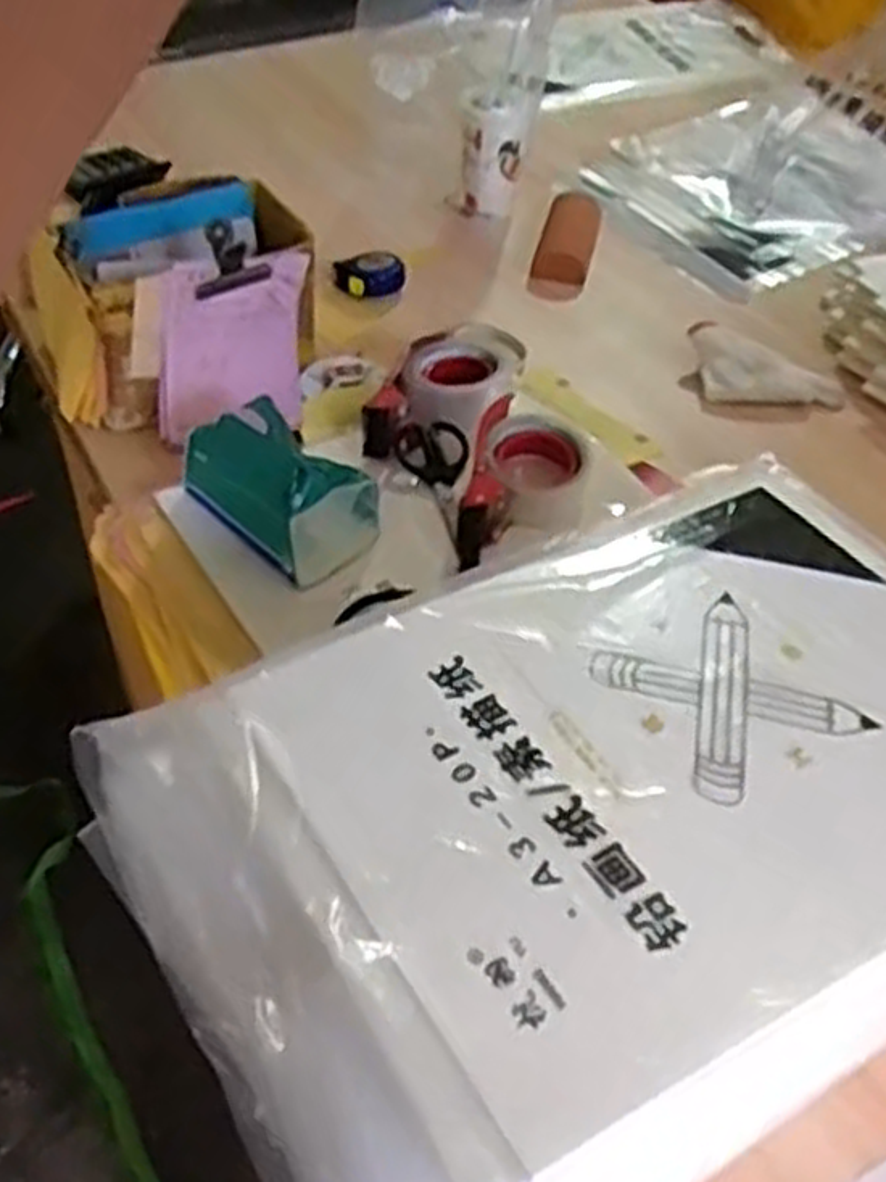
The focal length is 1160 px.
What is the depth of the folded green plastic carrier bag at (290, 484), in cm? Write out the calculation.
Edges: (203, 424), (360, 559)
Physical size ≈ 17.0 cm
Size in pixels = √((360 − 203)² + (559 − 424)²) = 207 px
Distance = focal length × physical size ÷ size in pixels = 1160 × 17.0 ÷ 207 = 95.3 cm
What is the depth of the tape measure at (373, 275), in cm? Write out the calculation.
Edges: (331, 276), (406, 273)
Physical size ≈ 8.2 cm
Size in pixels = √((406 − 331)² + (276 − 273)²) = 75 px
Distance = focal length × physical size ÷ size in pixels = 1160 × 8.2 ÷ 75 = 126.8 cm
